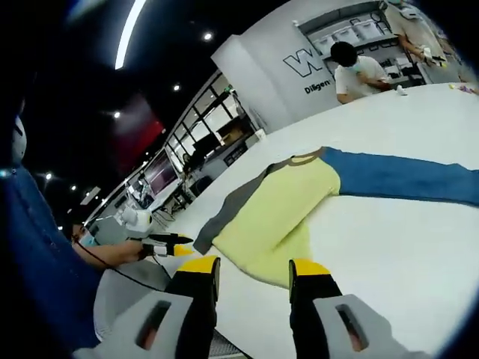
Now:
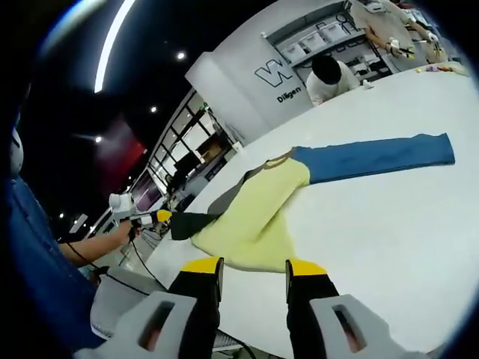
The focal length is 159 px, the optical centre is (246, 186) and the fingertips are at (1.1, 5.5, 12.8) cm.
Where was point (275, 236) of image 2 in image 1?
[295, 248]
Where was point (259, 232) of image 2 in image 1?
[279, 239]
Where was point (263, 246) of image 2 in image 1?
[282, 257]
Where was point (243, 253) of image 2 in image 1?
[259, 261]
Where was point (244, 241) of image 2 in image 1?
[262, 247]
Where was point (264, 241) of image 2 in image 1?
[283, 252]
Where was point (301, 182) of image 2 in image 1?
[331, 191]
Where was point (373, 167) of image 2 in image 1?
[406, 190]
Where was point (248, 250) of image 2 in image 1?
[265, 258]
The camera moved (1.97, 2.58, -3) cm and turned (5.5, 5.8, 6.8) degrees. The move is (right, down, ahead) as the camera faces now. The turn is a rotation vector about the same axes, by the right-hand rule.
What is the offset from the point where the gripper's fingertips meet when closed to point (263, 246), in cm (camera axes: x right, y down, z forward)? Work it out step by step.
In image 1: (282, 257)
Lens distortion: too large to triangulate
Depth ≈ 24.0 cm
Right of the camera ≈ 2.7 cm
Down from the camera ≈ 9.7 cm
From the fingertips = (right, down, depth) − fingertips = (2.7, 9.7, 24.0) − (1.1, 5.5, 12.8) = (1.6, 4.2, 11.2) cm
Is that point where the fingertips would close? no
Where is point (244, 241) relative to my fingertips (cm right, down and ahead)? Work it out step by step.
In image 1: (262, 247)
Lens distortion: small
Corrected for the turn = (262, 247) rotated by (-5.5, -5.8, -6.8) degrees = (254, 263)
Shift in y = 263 − 241 = 22 px
Pixels from centre = 263 − 186 = 77 px
Depth = (focal length × move down − pixels from centre × move ahead) / shift = (159 × 2.58 − 77 × (-3)) / 22 = (410.22 − (-231)) / 22 = 641.22 / 22 = 29.1 cm
Right of the camera ≈ -0.5 cm
Down from the camera ≈ 10.6 cm
From the fingertips = (right, down, depth) − fingertips = (-0.5, 10.6, 29.1) − (1.1, 5.5, 12.8) = (-1.6, 5.1, 16.3) cm
Is that point where the fingertips would close? no
